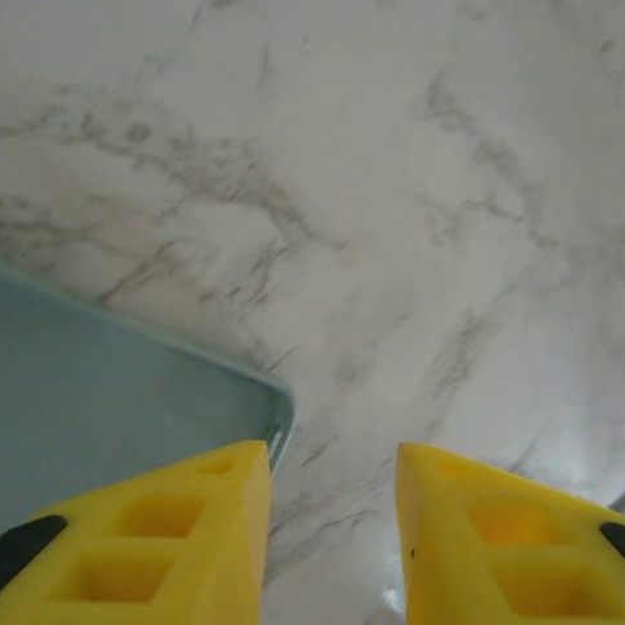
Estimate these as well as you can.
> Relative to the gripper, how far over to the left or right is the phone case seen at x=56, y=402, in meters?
Left by 0.063 meters.
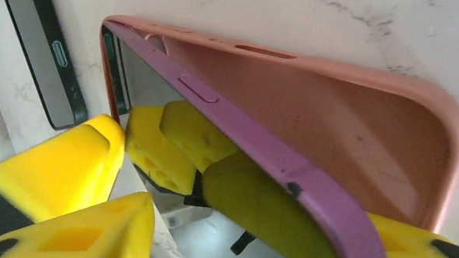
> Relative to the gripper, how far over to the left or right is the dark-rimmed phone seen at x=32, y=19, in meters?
Left by 0.140 meters.
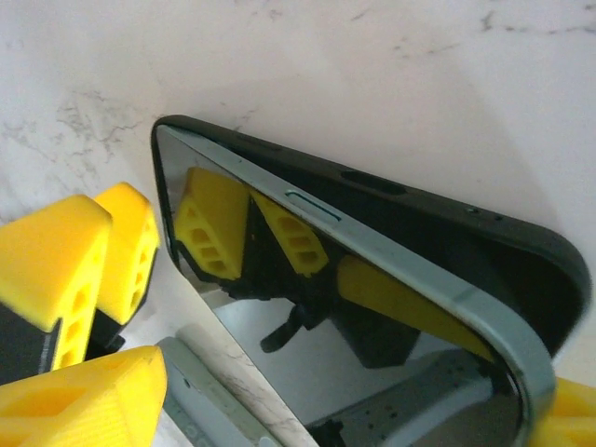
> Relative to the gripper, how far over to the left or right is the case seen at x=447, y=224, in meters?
Right by 0.033 meters.
